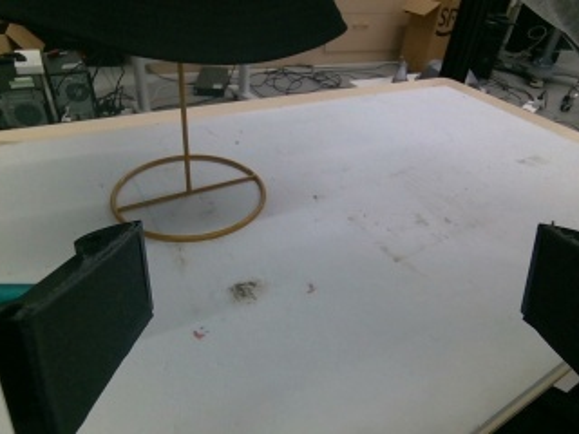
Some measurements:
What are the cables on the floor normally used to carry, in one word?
Electricity
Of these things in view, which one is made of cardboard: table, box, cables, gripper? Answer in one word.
Box
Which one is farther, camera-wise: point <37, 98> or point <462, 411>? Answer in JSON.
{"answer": "point <37, 98>"}
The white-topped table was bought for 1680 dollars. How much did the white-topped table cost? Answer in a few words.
1680 dollars
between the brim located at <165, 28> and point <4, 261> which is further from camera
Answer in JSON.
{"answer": "point <4, 261>"}
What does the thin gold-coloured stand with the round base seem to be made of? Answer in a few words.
Metal wire or rod
